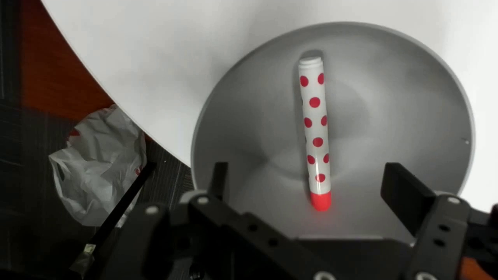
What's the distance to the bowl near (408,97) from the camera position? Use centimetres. 20.2 centimetres.
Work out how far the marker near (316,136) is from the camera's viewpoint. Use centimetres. 21.2 centimetres.
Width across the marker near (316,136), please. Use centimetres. 1.7 centimetres.
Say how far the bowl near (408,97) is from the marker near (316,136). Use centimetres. 6.9 centimetres.
